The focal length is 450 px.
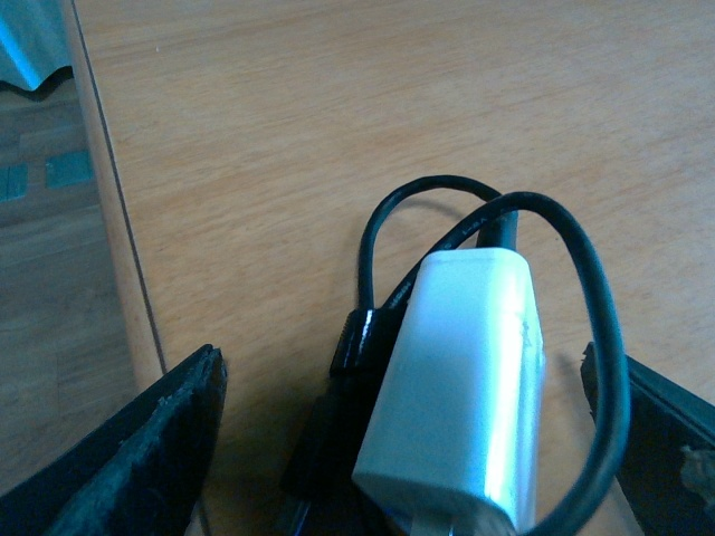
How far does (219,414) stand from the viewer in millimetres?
95

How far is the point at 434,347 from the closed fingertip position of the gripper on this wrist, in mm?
18

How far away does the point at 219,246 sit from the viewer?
14.6cm

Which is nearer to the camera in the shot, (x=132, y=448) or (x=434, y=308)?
(x=132, y=448)

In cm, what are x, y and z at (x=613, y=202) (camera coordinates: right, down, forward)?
(9.4, -2.6, 16.3)

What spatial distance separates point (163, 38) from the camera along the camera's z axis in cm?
25.6

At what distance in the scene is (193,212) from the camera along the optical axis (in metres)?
0.157

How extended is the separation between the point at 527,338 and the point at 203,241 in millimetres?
107

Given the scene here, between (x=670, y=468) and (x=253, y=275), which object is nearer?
(x=670, y=468)

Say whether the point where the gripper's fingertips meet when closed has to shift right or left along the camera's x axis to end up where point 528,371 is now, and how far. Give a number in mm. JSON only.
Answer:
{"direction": "right", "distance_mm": 21}

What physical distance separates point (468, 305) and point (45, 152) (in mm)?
1261

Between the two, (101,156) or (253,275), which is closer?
(253,275)

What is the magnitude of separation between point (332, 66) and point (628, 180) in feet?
0.493

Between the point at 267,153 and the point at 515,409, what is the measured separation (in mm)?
142

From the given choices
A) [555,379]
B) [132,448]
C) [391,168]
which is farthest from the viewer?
[391,168]

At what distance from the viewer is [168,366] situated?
11.9 centimetres

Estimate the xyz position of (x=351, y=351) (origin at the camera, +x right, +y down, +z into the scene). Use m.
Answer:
(-0.001, 0.017, 0.100)

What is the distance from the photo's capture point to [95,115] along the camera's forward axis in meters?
0.205

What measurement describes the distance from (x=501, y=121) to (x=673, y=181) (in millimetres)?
72

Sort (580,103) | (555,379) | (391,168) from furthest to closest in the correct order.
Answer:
(580,103), (391,168), (555,379)

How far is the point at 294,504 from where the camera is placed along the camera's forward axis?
9.1 centimetres

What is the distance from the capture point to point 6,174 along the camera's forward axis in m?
0.995

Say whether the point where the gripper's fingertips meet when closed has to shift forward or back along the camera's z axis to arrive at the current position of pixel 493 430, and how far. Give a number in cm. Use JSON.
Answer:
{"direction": "back", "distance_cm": 3.2}

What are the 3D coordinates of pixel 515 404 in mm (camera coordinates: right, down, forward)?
(26, 22, 74)

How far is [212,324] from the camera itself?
127mm

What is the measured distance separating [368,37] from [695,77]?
17.3 centimetres

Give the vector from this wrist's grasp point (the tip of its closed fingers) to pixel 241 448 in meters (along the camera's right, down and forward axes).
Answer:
(-0.037, 0.023, 0.003)
